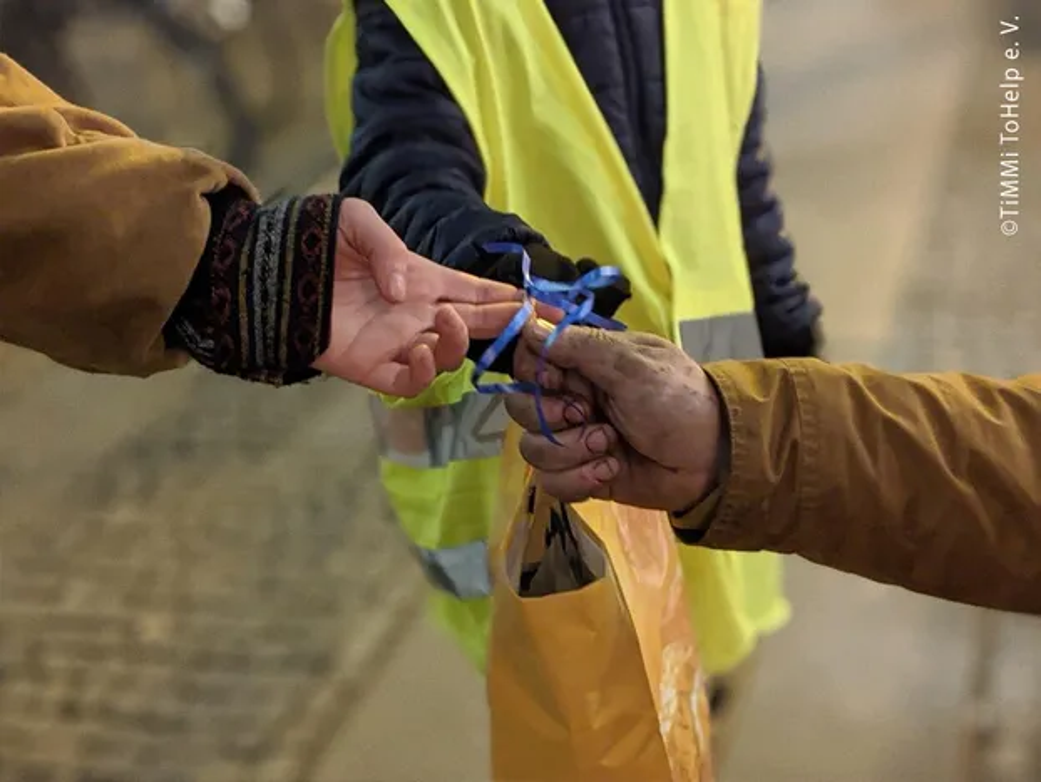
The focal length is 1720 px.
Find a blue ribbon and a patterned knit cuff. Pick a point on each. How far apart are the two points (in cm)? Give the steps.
Blue ribbon: at (551, 297), depth: about 85.3 cm
Patterned knit cuff: at (261, 288), depth: about 80.3 cm
Difference in the image plane: about 13.6 cm
Depth difference = 85.3 - 80.3 = 5.0 cm
Straight-line distance = sqrt(difference in the image plane^2 + depth difference^2) = sqrt(13.6^2 + 5.0^2) = 14.5 cm
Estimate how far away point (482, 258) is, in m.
0.864
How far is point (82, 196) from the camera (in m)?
0.765
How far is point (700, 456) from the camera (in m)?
0.797
